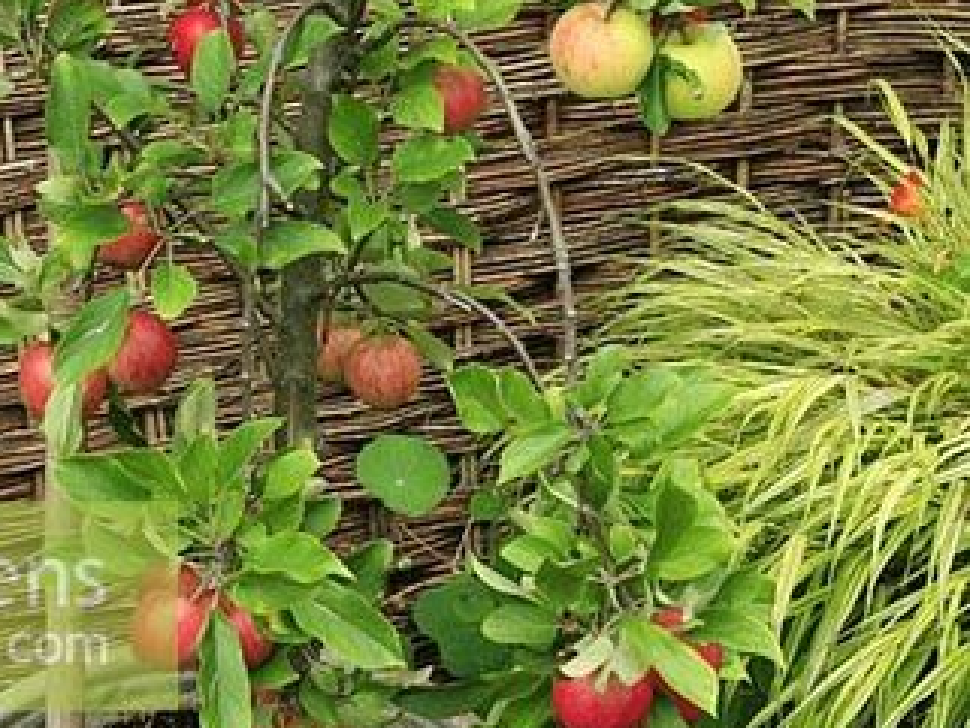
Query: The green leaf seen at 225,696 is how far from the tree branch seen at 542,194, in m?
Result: 0.4 meters
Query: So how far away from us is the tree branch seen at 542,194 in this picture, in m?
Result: 2.1 meters
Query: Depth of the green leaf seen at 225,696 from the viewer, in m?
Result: 1.9 meters
